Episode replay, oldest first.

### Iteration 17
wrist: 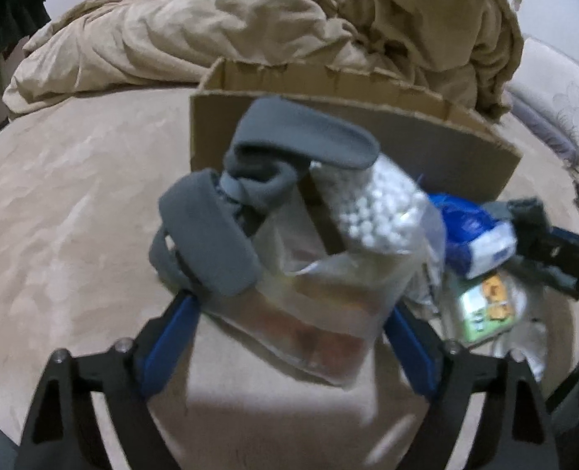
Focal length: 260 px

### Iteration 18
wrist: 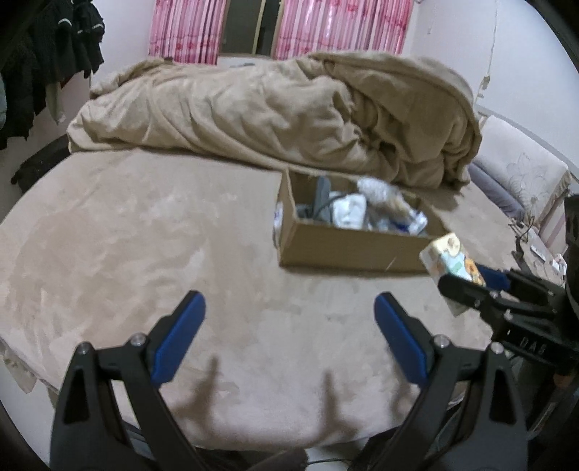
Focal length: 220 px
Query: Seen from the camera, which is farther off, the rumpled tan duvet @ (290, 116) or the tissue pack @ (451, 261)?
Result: the rumpled tan duvet
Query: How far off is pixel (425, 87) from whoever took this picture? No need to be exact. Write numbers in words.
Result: thirty centimetres
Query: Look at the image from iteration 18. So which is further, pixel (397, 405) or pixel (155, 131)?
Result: pixel (155, 131)
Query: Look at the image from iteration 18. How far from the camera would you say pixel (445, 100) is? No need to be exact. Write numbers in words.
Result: thirty centimetres
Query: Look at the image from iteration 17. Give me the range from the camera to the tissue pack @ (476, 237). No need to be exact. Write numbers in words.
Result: eleven centimetres
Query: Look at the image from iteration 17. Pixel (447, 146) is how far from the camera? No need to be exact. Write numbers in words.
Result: thirteen centimetres
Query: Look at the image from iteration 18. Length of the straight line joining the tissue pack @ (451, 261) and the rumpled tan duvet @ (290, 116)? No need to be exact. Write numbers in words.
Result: thirty-eight centimetres
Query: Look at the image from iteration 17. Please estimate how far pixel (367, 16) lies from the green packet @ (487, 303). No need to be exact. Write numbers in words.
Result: forty-three centimetres
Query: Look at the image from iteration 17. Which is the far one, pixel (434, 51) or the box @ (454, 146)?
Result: pixel (434, 51)
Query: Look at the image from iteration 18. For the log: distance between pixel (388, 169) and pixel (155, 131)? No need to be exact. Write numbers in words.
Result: fifty-six centimetres
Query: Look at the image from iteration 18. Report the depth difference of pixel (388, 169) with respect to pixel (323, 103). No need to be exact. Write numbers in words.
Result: ten centimetres
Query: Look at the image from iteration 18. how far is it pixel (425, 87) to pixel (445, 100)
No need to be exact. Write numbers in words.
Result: five centimetres
